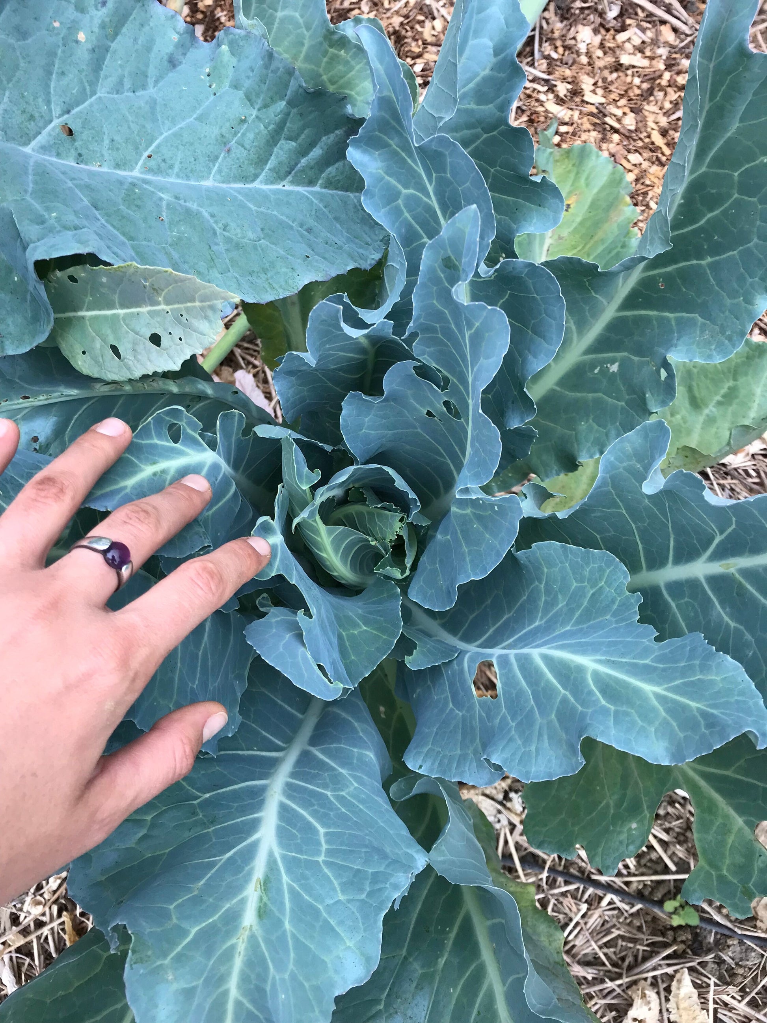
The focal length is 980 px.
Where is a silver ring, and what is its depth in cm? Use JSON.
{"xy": [109, 554], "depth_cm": 35.2}
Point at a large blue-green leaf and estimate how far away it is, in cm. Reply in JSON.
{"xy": [445, 418], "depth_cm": 41.4}
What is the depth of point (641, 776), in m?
0.487
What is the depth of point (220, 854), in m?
0.404
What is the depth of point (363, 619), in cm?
42.7
